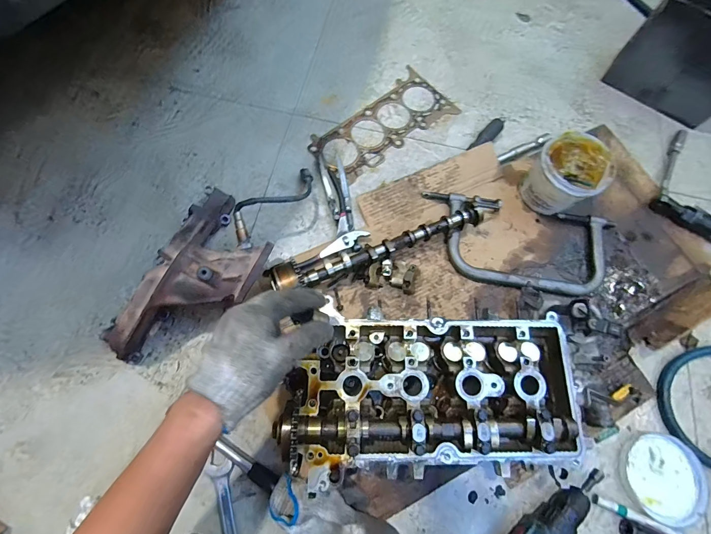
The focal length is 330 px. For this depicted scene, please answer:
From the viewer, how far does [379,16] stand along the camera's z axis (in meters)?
0.809

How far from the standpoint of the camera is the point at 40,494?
1.492 feet

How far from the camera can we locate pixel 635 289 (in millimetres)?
597

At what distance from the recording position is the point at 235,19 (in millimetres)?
789

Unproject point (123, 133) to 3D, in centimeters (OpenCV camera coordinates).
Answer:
(-47.6, -27.3, 66.7)

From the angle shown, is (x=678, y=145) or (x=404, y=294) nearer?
(x=404, y=294)

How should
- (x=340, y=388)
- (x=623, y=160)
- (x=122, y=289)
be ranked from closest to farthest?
(x=340, y=388) → (x=122, y=289) → (x=623, y=160)

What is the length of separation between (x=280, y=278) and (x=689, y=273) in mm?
743

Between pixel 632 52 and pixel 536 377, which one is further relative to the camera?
pixel 632 52

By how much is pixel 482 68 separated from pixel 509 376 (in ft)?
2.312

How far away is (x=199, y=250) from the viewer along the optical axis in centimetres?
47.0

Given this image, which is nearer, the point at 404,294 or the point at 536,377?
the point at 536,377

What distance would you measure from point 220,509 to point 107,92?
0.813m

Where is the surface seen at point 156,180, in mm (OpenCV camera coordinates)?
(-383, -166, 628)

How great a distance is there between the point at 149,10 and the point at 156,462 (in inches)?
37.69

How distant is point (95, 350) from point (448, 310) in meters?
0.579

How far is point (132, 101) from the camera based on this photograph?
0.692 m

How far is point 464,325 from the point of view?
1.422ft

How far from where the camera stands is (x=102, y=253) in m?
0.572

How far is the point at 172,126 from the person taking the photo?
673 millimetres

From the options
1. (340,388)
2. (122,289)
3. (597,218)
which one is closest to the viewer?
(340,388)

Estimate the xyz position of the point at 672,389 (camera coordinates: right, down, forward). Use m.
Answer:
(0.526, 0.203, 0.540)

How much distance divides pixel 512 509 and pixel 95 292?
29.31 inches
